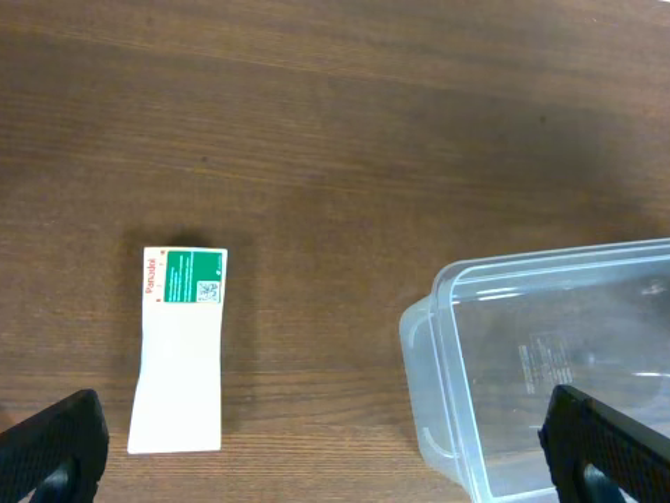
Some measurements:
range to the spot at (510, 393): 33.0 cm
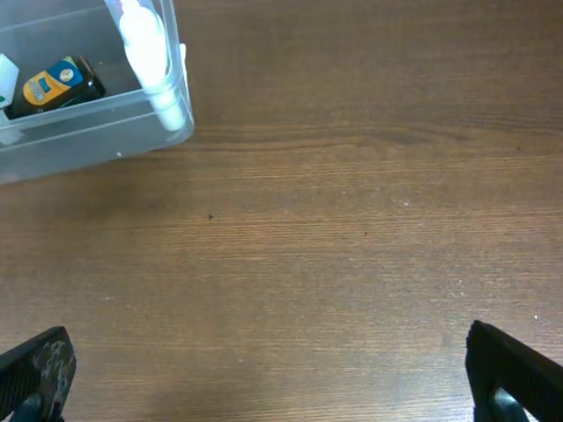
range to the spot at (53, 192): 35.6 cm
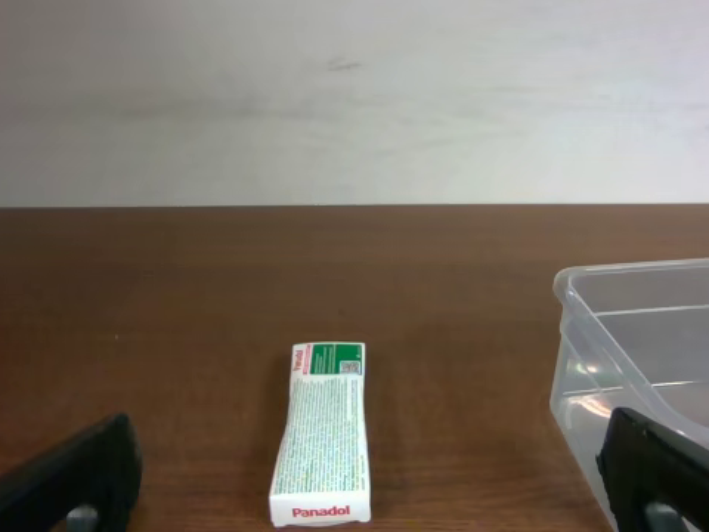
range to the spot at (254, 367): 36.3 cm
